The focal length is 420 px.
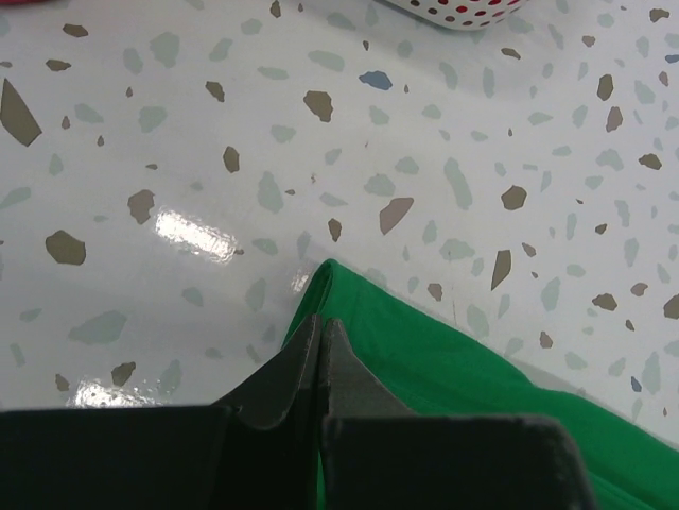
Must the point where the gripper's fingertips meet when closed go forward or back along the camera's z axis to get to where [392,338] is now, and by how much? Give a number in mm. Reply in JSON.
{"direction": "forward", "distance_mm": 73}

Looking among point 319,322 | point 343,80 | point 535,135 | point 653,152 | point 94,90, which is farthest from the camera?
point 653,152

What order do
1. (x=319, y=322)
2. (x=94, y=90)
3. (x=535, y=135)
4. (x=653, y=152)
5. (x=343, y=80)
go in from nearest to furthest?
1. (x=319, y=322)
2. (x=94, y=90)
3. (x=343, y=80)
4. (x=535, y=135)
5. (x=653, y=152)

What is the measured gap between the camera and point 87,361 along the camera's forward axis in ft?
0.626

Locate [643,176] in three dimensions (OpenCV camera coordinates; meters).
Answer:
(0.204, -0.056, 0.281)

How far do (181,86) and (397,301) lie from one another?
0.161m

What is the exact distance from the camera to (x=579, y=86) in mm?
276

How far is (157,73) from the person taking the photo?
0.211 m

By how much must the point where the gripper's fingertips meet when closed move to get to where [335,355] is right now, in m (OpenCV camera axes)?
(0.006, 0.000, -0.045)

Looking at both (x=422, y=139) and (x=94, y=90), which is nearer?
(x=94, y=90)

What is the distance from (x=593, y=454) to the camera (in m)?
0.234

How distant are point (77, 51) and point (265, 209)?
120 mm

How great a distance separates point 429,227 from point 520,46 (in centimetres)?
14.0

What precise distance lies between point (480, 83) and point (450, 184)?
0.230ft

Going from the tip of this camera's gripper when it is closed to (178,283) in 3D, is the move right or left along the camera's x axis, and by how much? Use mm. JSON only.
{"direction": "left", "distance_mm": 75}

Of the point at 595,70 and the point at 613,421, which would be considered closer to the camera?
the point at 613,421

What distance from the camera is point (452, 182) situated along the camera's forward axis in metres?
0.245

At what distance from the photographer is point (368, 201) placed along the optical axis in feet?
0.760

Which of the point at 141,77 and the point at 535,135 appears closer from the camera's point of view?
the point at 141,77

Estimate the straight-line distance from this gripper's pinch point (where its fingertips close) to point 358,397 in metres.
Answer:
0.071

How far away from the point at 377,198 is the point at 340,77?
2.86 inches

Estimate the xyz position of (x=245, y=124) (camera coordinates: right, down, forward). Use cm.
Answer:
(-5.4, -7.1, 22.0)

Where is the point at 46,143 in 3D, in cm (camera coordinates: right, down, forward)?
(-14.4, -5.5, 19.6)

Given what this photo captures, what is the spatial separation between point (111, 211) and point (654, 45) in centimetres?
37.3

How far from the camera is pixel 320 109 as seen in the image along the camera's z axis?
0.230 m

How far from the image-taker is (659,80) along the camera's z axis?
0.293 m

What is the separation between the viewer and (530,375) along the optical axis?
9.66 inches
